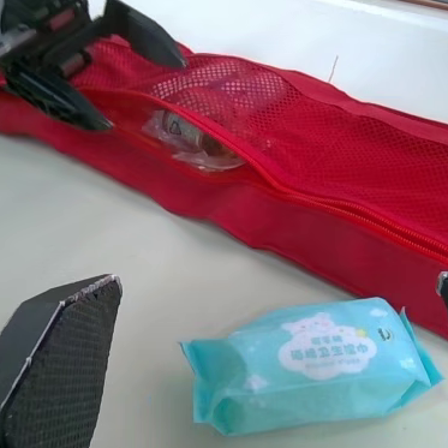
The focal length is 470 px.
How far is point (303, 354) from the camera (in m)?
0.193
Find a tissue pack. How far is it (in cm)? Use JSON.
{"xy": [336, 360], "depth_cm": 19.2}
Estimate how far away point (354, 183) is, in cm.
28.1
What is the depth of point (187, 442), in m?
0.187
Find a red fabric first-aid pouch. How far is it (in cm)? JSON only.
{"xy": [376, 197], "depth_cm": 26.9}
